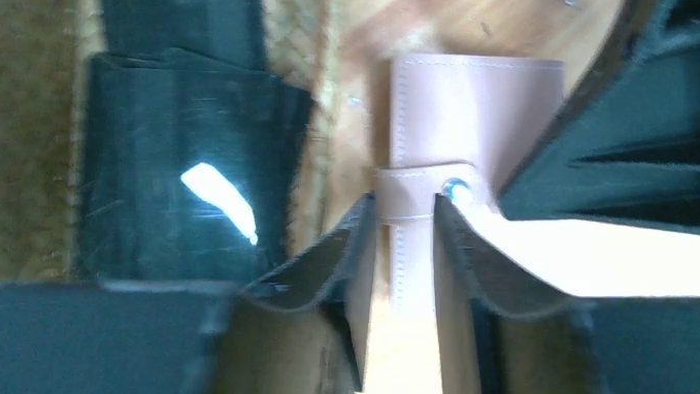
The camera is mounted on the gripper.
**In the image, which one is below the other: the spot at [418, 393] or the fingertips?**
The spot at [418, 393] appears below the fingertips in the image.

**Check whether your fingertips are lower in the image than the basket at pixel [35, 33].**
Yep.

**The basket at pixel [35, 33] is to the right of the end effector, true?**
Nope

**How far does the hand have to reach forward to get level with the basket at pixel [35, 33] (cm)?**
Along the gripper's pointing direction, the basket at pixel [35, 33] lies ahead of the fingertips by 4.2 centimeters.

